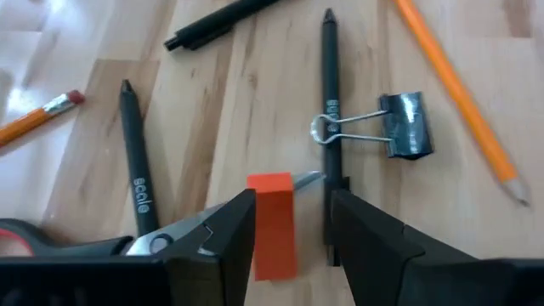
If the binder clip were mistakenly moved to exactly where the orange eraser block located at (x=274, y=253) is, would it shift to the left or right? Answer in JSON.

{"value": "left"}

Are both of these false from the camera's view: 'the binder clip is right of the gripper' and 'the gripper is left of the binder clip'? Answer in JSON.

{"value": "no"}

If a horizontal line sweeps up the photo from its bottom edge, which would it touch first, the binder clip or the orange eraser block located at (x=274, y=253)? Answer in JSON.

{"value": "the orange eraser block"}

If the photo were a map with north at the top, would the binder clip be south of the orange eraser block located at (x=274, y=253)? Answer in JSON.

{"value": "no"}

